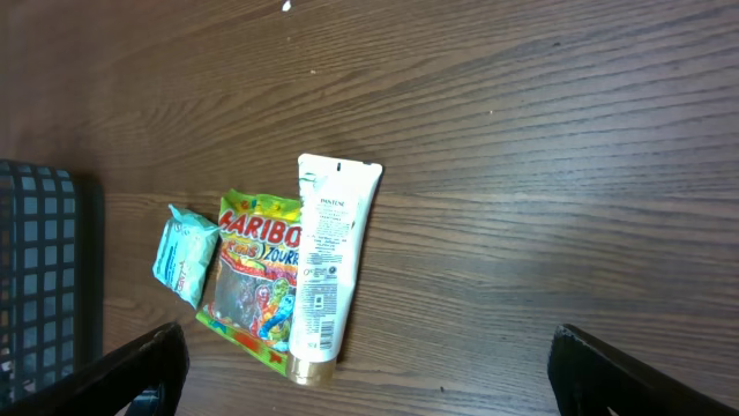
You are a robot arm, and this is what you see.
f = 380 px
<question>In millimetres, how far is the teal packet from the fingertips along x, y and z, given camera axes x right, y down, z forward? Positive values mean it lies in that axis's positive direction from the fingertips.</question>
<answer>-210, 8, 347</answer>
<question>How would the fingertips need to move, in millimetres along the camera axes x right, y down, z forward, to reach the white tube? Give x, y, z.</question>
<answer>-24, -58, 251</answer>
